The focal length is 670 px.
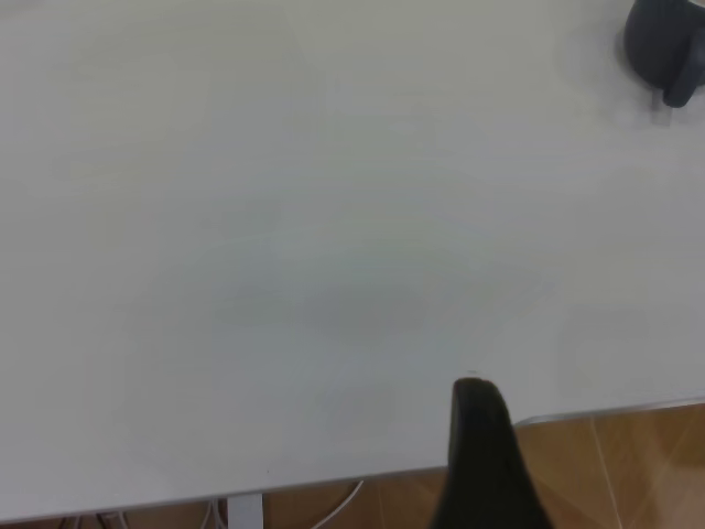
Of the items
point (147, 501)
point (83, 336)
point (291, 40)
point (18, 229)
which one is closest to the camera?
point (147, 501)

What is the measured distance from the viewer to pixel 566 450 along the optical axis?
3.833ft

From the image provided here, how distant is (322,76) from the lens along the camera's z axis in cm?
57.4

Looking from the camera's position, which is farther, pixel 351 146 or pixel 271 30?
pixel 271 30

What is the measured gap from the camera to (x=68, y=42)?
1.972ft

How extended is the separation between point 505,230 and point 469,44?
184 millimetres

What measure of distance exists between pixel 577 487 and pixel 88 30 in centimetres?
99.5

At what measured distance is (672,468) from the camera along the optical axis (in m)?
1.157

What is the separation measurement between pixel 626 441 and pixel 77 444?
0.987 meters

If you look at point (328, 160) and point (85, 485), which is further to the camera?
point (328, 160)

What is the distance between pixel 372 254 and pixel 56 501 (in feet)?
0.871

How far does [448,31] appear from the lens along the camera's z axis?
23.27 inches

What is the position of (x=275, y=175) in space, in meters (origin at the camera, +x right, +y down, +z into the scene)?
(-0.066, -0.077, 0.533)

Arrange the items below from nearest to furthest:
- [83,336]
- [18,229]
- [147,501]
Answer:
1. [147,501]
2. [83,336]
3. [18,229]

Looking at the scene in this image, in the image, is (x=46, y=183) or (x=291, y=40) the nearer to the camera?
(x=46, y=183)

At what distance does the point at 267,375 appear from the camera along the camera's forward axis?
462mm

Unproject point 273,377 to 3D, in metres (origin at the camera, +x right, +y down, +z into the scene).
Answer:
(-0.059, 0.072, 0.461)

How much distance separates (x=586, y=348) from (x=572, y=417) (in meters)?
0.049

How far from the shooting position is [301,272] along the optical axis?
1.623 ft

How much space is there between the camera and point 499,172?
525 mm

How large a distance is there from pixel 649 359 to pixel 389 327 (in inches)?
6.90

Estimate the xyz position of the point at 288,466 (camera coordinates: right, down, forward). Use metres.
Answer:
(-0.046, 0.125, 0.435)

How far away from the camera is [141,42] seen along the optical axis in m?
0.598
